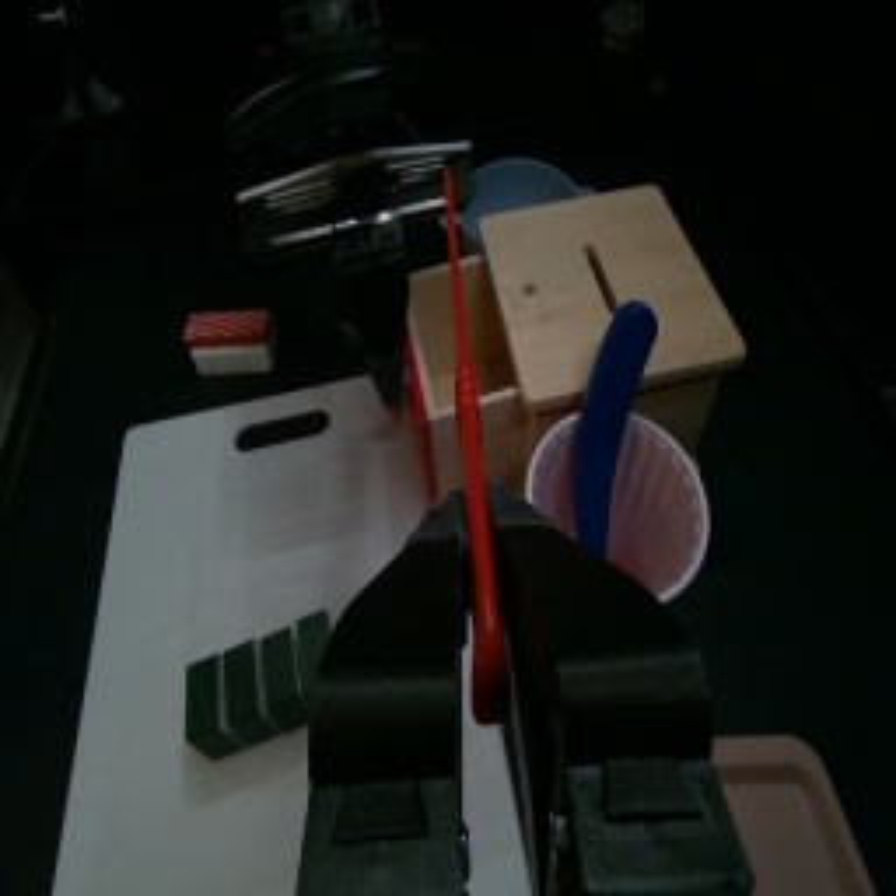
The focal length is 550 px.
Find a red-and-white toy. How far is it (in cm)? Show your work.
Location: (229, 334)
Edges: (187, 346), (267, 341)
Size in pixels = sqrt((267 - 187)^2 + (346 - 341)^2) = 80 px
Actual size ≈ 7.3 cm
Depth = focal length * actual size / size in pixels = 550 * 7.3 / 80 = 50.2 cm
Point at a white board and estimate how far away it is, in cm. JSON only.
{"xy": [176, 561], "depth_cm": 41.8}
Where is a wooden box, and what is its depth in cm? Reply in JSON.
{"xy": [579, 299], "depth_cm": 37.8}
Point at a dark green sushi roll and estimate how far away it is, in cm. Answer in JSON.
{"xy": [260, 687], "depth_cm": 33.4}
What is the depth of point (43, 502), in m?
0.450
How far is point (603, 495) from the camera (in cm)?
33.5
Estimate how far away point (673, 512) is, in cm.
31.8
